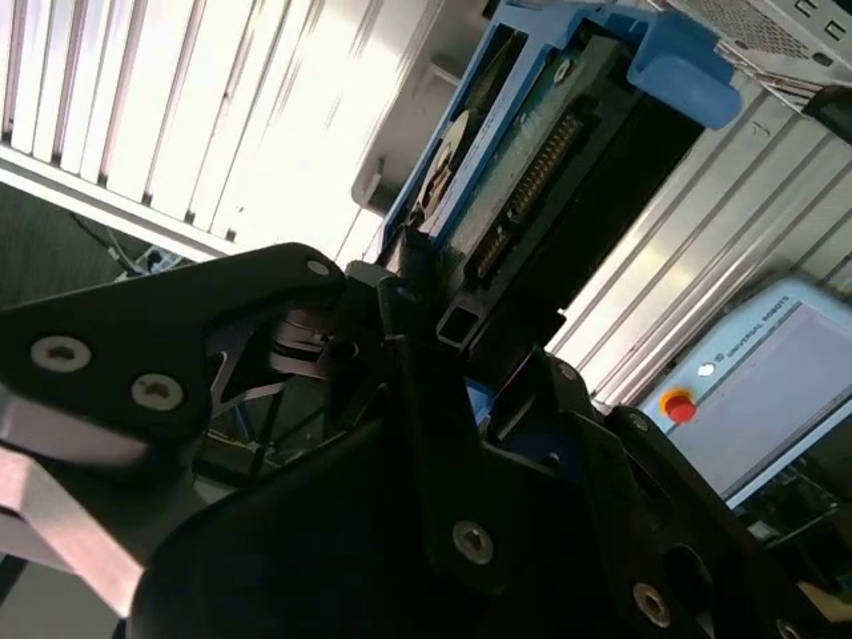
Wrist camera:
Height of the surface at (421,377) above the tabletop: 40 centimeters.
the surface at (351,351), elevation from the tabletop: 38 centimeters.
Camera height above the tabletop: 47 centimeters.
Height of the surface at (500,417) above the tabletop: 38 centimeters.
